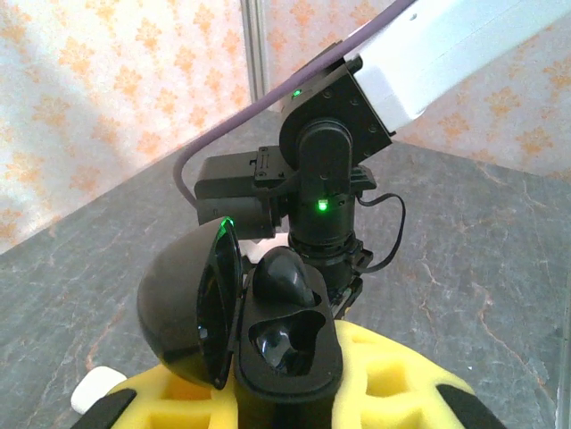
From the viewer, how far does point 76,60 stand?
0.546 m

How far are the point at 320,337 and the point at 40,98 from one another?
2.024 feet

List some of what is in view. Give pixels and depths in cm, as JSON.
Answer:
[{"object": "case", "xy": [286, 357], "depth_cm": 7.4}]

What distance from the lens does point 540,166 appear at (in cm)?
65.7

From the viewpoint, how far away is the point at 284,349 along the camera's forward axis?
74 millimetres

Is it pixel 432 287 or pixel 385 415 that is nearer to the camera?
pixel 385 415

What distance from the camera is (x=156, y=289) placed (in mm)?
63

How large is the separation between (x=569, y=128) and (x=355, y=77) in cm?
60.9

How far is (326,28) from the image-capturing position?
0.741m

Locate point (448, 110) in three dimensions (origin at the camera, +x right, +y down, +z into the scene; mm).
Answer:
(333, -209, 694)

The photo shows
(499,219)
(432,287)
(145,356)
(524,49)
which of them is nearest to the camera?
(145,356)

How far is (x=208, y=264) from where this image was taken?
6.8cm

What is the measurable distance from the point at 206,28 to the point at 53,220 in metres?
0.485

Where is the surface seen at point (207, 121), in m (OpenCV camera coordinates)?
(-0.173, -0.219, 0.824)

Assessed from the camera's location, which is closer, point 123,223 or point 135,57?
point 123,223

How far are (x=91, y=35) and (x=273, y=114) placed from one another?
1.401 feet

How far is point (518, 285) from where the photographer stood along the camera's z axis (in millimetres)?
439

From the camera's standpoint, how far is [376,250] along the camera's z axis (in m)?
0.497
